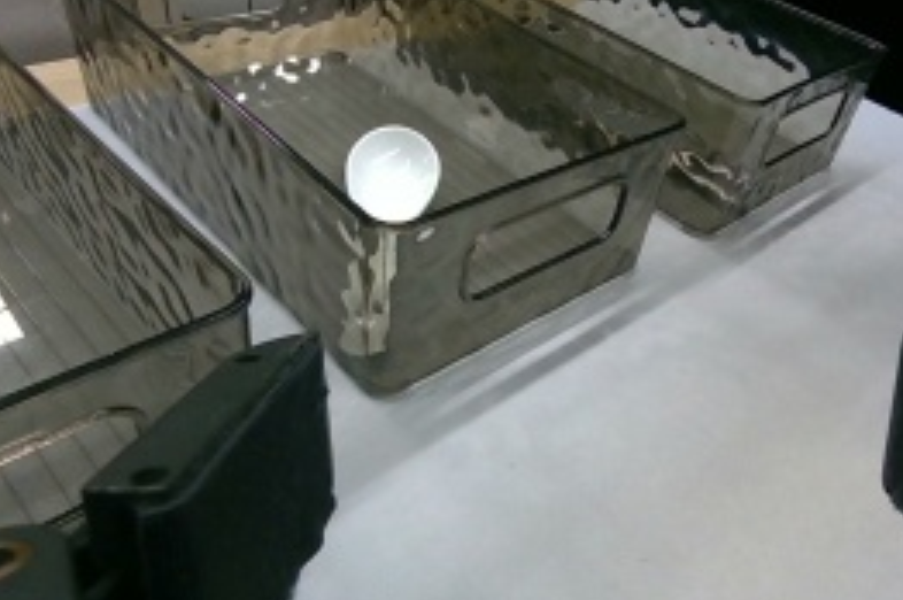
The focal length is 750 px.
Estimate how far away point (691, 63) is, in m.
0.513
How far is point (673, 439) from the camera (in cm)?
27.8
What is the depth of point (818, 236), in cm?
40.7
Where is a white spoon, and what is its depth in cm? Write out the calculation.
Location: (394, 170)
Endpoints: (346, 174), (439, 174)
Span in the image = 439 − 346 = 93 px
Real span ≈ 4.2 cm
Distance from the camera = focal length × real span / span in the image = 750 × 4.2 / 93 = 33.9 cm
